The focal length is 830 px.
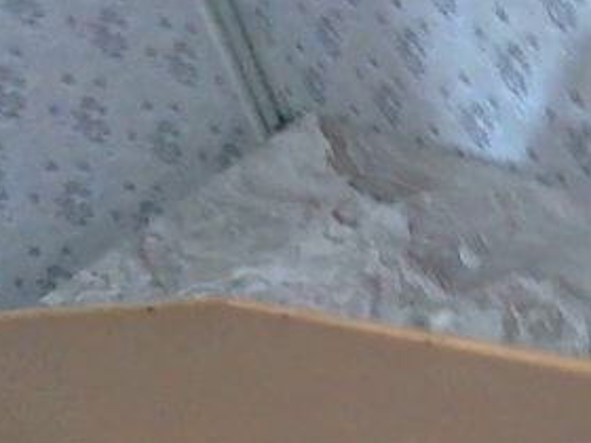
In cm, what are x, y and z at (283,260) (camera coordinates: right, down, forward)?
(-0.8, 3.4, 71.8)

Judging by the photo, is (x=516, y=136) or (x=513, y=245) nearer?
(x=513, y=245)

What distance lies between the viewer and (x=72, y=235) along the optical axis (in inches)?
34.74

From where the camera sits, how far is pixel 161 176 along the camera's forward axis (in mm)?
926

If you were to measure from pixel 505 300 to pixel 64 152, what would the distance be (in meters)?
0.482

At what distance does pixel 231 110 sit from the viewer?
957mm

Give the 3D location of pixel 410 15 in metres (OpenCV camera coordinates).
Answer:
(0.099, -0.176, 0.703)

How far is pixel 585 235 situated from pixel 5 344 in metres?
0.405

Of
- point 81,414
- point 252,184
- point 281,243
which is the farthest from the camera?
point 252,184

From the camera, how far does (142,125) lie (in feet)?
2.946

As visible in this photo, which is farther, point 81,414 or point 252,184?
point 252,184

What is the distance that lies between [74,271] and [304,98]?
302 mm

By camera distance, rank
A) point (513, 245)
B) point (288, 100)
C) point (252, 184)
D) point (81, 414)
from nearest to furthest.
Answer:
point (81, 414) → point (513, 245) → point (252, 184) → point (288, 100)

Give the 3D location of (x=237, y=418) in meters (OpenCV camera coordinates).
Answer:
(-0.020, 0.071, 0.301)

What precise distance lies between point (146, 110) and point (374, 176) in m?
0.267

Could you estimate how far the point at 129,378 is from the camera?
35.7cm

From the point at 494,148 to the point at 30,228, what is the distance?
0.459 meters

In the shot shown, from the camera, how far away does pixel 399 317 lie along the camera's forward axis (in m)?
0.607

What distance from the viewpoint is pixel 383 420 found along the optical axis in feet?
0.987

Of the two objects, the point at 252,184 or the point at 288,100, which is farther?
the point at 288,100

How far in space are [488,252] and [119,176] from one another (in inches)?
16.91

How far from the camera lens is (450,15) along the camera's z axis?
0.665 meters

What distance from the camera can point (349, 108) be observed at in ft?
2.842
